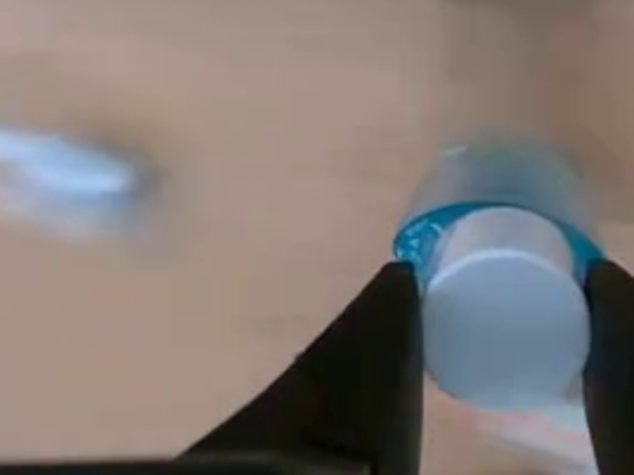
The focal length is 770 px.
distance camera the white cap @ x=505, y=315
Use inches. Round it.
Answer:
4 in
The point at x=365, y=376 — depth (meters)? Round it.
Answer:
0.07 m
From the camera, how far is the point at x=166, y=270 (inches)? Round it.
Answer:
9 in
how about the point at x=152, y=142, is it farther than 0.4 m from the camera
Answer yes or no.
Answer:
no
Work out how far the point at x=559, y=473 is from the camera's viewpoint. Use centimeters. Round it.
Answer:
19 cm
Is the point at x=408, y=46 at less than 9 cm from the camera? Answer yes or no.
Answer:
no
